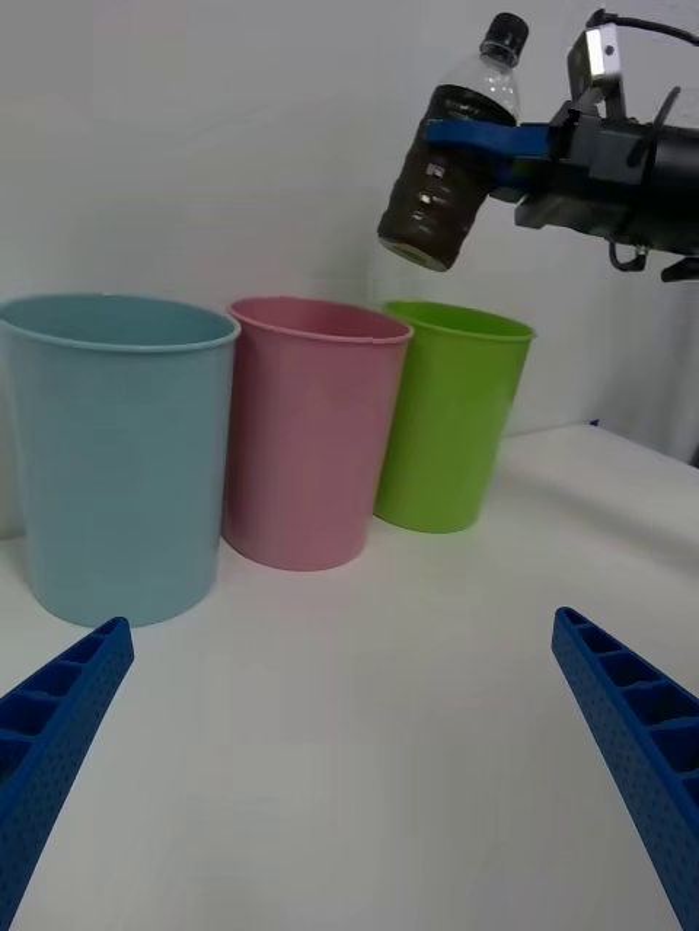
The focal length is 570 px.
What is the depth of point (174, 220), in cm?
49.2
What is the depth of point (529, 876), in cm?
29.0
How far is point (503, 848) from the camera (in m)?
0.30
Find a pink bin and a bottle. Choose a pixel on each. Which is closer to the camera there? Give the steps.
Pink bin: pixel (312, 437), depth ≈ 45.4 cm
Bottle: pixel (444, 176), depth ≈ 36.5 cm
Compare the depths: 36.5 < 45.4
Closer: bottle
